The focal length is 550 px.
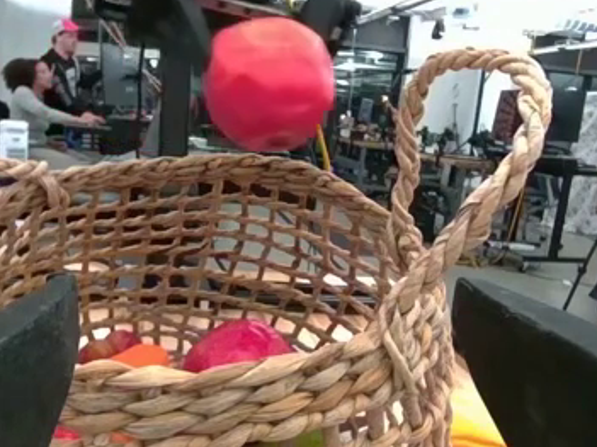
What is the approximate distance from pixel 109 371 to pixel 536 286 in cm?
458.1

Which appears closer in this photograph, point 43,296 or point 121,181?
point 43,296

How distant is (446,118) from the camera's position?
5882 mm

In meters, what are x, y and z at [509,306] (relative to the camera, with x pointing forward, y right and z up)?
(0.095, 0.034, -0.013)

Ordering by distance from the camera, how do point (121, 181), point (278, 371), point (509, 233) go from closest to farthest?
point (278, 371)
point (121, 181)
point (509, 233)

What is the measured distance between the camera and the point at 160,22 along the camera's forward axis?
0.329 meters

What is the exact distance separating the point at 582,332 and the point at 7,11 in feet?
20.094

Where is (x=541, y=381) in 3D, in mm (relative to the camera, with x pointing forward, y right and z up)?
(87, 35, -23)

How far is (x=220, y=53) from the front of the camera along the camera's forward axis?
292mm

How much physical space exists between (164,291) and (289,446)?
24.7 centimetres

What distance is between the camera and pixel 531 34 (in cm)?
578.0

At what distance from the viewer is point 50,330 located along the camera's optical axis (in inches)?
3.35

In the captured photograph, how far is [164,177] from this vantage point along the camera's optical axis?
37.5cm

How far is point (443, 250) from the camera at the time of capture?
16.4cm

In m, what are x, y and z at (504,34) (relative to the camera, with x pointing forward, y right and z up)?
(5.796, 2.048, 1.909)

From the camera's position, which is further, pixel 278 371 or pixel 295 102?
pixel 295 102

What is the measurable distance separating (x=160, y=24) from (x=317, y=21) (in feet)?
0.341

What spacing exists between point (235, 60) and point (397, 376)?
188 millimetres

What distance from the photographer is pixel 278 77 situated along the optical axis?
28.6 centimetres

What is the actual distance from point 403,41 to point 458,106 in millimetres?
880

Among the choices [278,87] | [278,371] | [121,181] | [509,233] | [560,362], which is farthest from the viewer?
[509,233]

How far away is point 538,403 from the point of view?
89 mm
